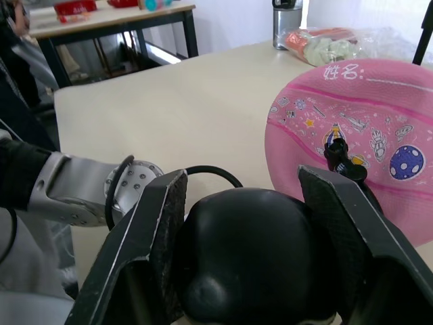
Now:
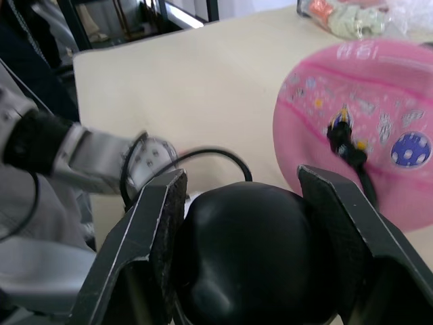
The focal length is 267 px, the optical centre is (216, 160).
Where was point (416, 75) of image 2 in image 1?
[403, 91]
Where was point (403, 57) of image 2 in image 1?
[388, 74]
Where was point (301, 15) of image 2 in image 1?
[278, 48]
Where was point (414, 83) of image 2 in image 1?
[402, 98]
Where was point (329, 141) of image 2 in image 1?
[326, 159]
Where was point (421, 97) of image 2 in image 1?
[412, 111]
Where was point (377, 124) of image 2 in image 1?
[370, 140]
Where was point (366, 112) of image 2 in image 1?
[357, 130]
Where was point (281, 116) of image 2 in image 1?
[273, 138]
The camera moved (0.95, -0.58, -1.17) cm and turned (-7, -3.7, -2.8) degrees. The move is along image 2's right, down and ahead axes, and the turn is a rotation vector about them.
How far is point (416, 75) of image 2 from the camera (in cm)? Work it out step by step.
Same point in image 1: (403, 91)
Lens distortion: small
Without the rotation = (403, 91) rotated by (7, 3.7, 2.8) degrees = (443, 61)
Disparity in x = 443 - 416 = 27 px
Pixels from centre = 443 - 216 = 227 px
Depth = (focal length × move right - pixels from centre × move ahead) / disparity = (267 × 0.95 - 227 × (-1.17)) / 27 = (253.65 - (-265.59)) / 27 = 519.24 / 27 = 19.2 cm
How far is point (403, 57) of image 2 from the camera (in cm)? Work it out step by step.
Same point in image 1: (388, 74)
Lens distortion: small
Without the rotation = (388, 74) rotated by (7, 3.7, 2.8) degrees = (428, 41)
Disparity in x = 428 - 403 = 25 px
Pixels from centre = 428 - 216 = 212 px
Depth = (focal length × move right - pixels from centre × move ahead) / disparity = (267 × 0.95 - 212 × (-1.17)) / 25 = (253.65 - (-248.04)) / 25 = 501.69 / 25 = 20.1 cm
